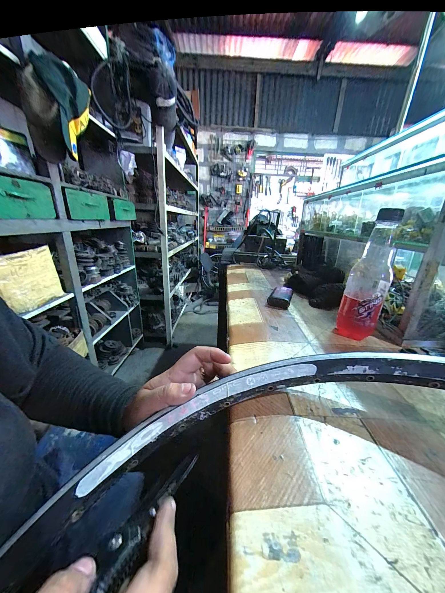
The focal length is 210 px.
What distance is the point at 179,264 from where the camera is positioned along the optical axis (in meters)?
2.243

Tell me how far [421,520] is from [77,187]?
121.7 centimetres

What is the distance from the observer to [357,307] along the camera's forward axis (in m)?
0.331

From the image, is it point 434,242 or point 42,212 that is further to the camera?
point 42,212

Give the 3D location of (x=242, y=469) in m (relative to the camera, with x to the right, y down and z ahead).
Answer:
(0.015, 0.133, 0.164)

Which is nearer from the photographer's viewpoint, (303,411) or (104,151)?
(303,411)

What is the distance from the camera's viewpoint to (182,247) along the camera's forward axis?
2.061m

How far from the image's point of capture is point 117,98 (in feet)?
4.045

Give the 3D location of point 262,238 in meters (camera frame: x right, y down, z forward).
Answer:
(0.176, -0.254, 0.928)

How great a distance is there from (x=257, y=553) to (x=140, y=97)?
73.00 inches

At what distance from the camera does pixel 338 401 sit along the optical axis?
0.221m

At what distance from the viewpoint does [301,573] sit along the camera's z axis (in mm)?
114

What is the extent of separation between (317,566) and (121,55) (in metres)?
1.915

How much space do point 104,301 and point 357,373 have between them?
1490 millimetres

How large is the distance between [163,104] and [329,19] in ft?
4.529

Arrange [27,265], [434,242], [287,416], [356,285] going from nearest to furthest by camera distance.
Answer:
1. [287,416]
2. [434,242]
3. [356,285]
4. [27,265]

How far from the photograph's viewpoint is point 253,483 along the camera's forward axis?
0.507 feet

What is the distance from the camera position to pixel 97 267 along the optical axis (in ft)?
3.828

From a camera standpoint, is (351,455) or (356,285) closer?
(351,455)

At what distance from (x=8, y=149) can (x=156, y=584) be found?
1037 millimetres

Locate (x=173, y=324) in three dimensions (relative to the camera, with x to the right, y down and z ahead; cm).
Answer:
(-43.1, 24.9, 189.2)

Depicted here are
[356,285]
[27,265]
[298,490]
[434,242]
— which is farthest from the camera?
[27,265]

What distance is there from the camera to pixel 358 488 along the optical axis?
0.148 metres
